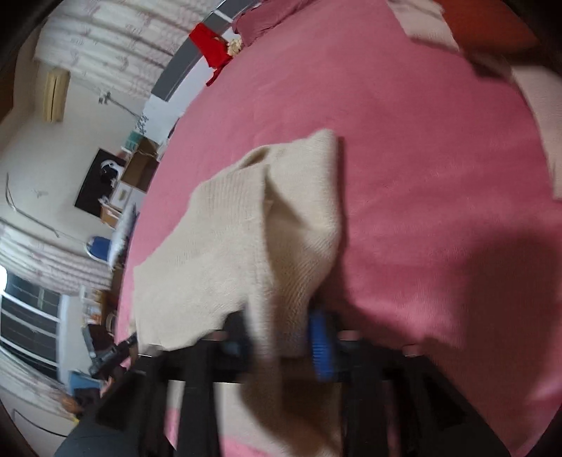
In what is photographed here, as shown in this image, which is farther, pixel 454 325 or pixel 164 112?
pixel 164 112

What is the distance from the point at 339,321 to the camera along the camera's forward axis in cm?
8.9

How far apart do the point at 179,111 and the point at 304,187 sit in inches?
77.28

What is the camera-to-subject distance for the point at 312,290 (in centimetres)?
10.9

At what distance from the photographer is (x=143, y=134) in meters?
1.620

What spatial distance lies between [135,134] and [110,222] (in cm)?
91.4

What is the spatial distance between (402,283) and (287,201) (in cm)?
8.7

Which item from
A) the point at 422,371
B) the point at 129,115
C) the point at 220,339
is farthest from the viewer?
the point at 129,115

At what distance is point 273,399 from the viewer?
0.291ft

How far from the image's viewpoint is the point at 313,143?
0.456ft

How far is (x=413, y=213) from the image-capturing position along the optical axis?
0.301 feet

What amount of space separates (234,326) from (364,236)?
7.8cm

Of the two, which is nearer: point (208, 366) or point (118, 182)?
point (208, 366)

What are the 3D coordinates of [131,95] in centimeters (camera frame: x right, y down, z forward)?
(-134.3, -127.9, 123.1)

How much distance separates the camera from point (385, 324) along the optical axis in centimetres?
8.8

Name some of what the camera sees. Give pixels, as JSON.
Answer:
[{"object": "pink bed cover", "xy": [421, 140]}, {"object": "cream knit sweater", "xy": [218, 246]}]

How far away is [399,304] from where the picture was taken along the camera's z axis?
0.087 meters

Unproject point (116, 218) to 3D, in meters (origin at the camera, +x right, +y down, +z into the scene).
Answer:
(-1.631, -0.214, 1.648)
